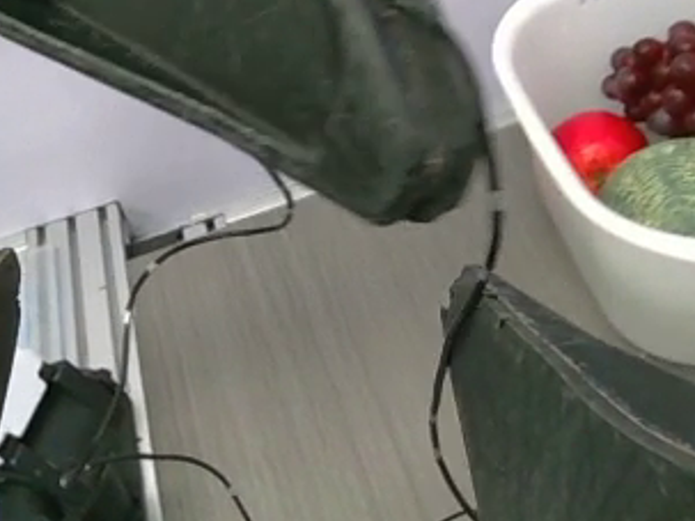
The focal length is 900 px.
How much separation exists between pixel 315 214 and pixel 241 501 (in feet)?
0.83

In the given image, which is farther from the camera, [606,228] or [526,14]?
[526,14]

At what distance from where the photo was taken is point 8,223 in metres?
0.80

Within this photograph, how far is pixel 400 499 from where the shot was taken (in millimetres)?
580

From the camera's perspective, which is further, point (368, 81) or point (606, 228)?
point (606, 228)

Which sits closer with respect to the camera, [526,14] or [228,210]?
[526,14]

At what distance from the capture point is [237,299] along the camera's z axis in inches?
27.83

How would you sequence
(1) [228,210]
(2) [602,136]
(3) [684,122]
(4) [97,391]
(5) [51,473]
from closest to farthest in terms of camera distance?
(5) [51,473]
(4) [97,391]
(3) [684,122]
(2) [602,136]
(1) [228,210]

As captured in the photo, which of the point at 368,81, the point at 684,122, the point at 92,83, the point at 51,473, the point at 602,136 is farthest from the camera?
the point at 92,83

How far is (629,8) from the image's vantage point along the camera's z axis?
66.2cm

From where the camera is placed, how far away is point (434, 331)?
653 mm

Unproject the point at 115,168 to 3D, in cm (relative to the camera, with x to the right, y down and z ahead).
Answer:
(-20.7, -8.2, 78.1)

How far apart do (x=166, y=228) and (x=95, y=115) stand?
14.6 centimetres

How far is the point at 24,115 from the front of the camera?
0.72 metres

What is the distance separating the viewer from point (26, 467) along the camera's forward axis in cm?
47.2

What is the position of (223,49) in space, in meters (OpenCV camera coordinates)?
(-0.017, -0.028, 0.118)

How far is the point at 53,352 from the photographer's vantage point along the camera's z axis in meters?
0.70

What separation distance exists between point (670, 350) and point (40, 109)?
19.89 inches

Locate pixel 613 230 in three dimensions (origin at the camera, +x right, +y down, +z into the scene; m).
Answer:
(0.140, -0.017, 0.498)

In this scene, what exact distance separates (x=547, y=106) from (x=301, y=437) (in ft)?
0.97

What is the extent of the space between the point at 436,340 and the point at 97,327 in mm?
270

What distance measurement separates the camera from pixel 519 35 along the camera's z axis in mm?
629

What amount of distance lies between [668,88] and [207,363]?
1.219 ft
